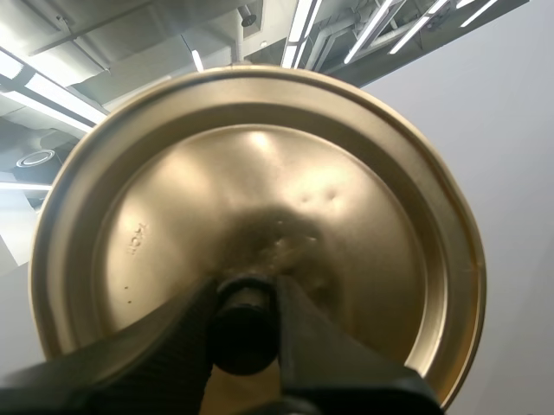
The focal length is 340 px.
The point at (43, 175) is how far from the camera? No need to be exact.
That's 153 inches.
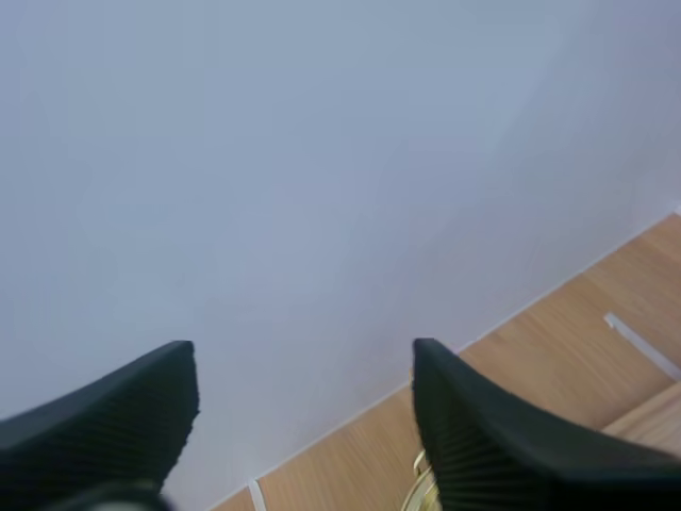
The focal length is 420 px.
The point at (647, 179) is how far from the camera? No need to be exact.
That's 17 inches.
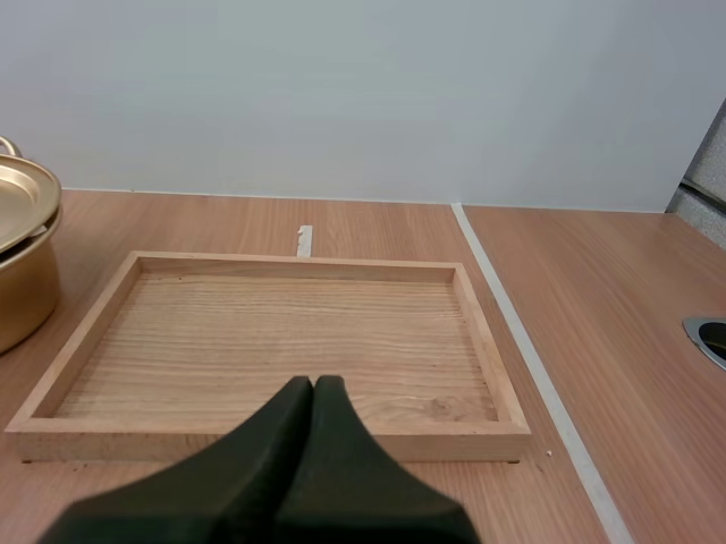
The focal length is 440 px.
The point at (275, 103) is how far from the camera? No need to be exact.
That's 17 inches.
